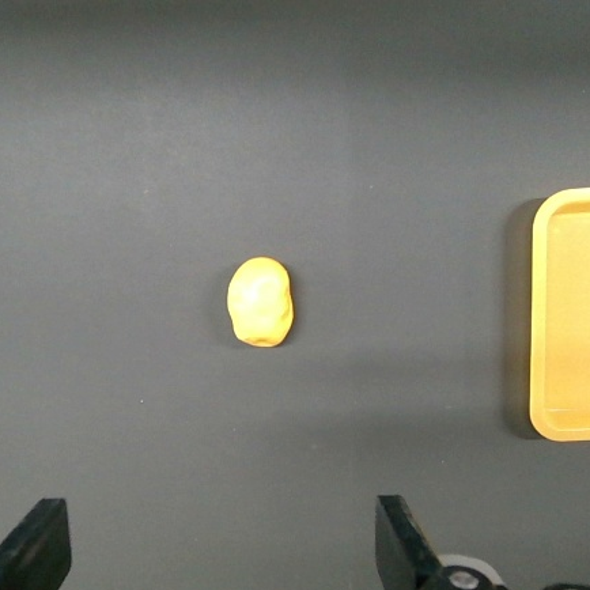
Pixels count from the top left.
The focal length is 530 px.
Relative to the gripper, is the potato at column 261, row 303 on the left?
No.
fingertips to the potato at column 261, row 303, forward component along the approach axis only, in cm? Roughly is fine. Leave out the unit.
37
